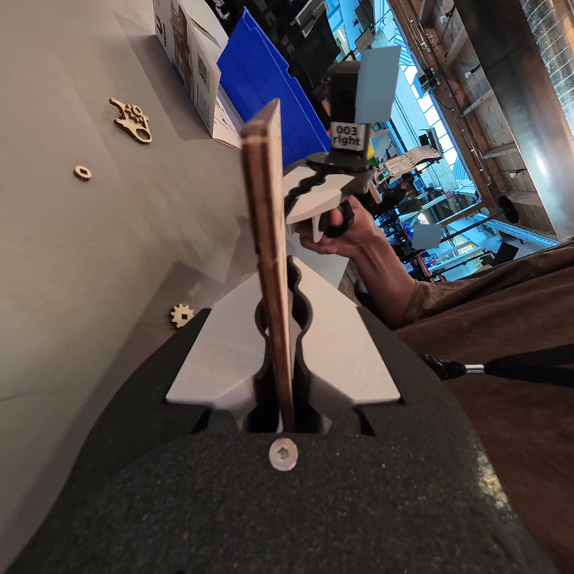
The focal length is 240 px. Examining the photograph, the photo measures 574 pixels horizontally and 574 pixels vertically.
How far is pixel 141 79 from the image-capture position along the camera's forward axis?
26.1cm

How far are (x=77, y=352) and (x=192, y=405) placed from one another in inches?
3.88

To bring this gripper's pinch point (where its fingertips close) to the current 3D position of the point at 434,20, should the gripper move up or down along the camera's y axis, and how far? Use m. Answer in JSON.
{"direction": "up", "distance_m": 5.210}

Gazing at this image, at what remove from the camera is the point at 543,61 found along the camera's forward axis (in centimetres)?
250.3

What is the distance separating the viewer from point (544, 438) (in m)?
0.200

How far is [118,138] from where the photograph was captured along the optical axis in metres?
0.200

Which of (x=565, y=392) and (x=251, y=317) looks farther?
(x=565, y=392)

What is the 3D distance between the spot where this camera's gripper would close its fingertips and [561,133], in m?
4.591

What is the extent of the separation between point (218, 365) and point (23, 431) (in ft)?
0.308

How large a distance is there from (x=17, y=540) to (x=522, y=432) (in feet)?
1.082

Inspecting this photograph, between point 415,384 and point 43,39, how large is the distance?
0.331 metres

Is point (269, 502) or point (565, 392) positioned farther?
point (565, 392)

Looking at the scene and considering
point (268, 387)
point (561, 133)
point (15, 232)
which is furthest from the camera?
point (561, 133)

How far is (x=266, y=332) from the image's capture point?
0.347ft

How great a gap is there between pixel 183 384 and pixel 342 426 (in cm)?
4.4

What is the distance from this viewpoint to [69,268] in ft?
0.435

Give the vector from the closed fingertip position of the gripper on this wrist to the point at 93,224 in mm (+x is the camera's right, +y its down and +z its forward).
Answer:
(-123, -25, 1)

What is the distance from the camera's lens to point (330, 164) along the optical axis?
0.855ft

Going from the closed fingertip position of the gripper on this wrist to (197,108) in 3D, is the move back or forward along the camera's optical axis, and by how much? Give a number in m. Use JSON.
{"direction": "forward", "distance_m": 0.175}

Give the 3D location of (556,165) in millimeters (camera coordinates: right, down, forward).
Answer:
(3356, -1517, 2999)

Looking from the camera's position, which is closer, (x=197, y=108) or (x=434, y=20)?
(x=197, y=108)

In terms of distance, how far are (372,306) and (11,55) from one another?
1.589 feet

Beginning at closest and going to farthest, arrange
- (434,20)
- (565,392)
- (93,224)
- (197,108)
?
(93,224) < (565,392) < (197,108) < (434,20)

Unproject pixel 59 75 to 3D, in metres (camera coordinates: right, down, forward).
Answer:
(-0.171, -0.159, 0.181)

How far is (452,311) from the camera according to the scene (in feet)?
1.181

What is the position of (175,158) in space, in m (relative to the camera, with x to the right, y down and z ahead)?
(-0.114, -0.132, 0.248)

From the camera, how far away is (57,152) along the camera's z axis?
155 millimetres
